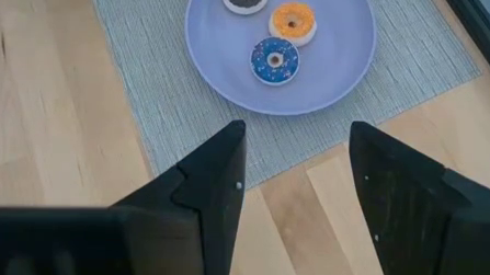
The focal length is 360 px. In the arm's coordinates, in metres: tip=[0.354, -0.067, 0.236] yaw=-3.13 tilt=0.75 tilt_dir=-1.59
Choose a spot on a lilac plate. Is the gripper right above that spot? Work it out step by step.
Lilac plate: at (345, 55)
Spot straight below the gripper: (264, 206)
Error right in the picture ≈ 0.087 m
Error up in the picture ≈ 0.154 m
Picture right, in the arm's axes = (cos(yaw), sin(yaw)) = (cos(-3.13), sin(-3.13)) = (-1.000, -0.012)
Picture up, in the arm's axes = (-sin(yaw), cos(yaw)) = (0.012, -1.000)
Move = error right * picture right + error up * picture up = 0.087 * (-1.000, -0.012) + 0.154 * (0.012, -1.000) = (-0.085, -0.155) m
New position = tip + move = (0.354, -0.067) + (-0.085, -0.155) = (0.269, -0.222) m
Length of the move = sqrt((-0.085)^2 + (-0.155)^2) = 0.177 m
Lined up (within 0.02 m)? 0.177 >= 0.02, so no
